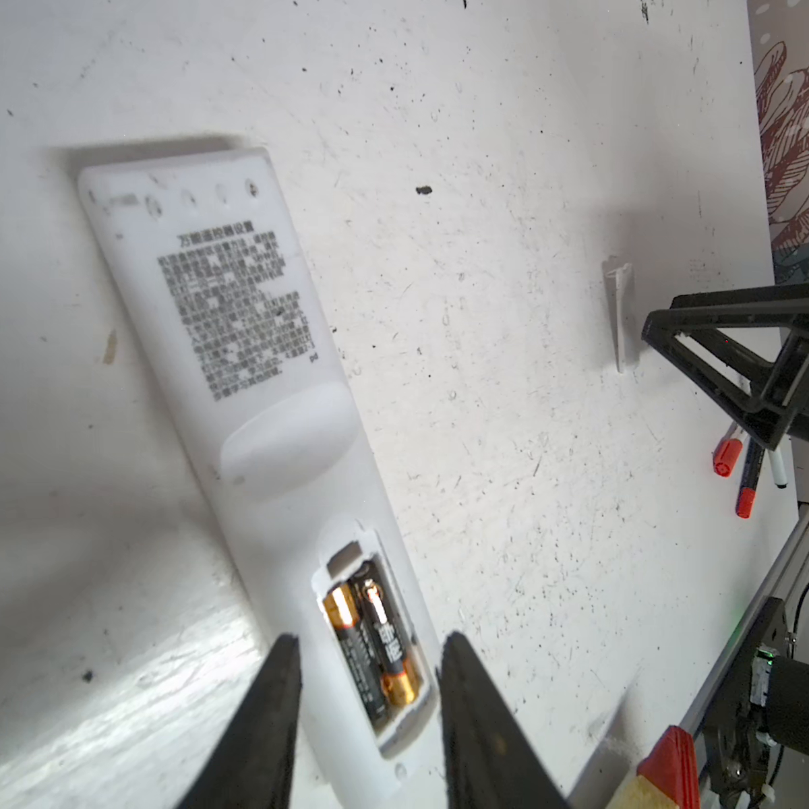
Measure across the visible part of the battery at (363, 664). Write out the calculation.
Actual span ≈ 4.2 cm
Edge pixels: (334, 589), (384, 718)
Apparent span = √((384 − 334)² + (718 − 589)²) = 138 px
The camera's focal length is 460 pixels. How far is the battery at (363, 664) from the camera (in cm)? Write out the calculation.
Distance = focal length × actual span ÷ apparent span = 460 × 4.2 ÷ 138 = 14.0 cm
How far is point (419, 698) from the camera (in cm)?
14.5
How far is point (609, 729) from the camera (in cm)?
25.4
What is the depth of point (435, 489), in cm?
18.1
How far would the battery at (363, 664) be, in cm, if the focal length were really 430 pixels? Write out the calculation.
Distance = focal length × actual span ÷ apparent span = 430 × 4.2 ÷ 138 = 13.1 cm
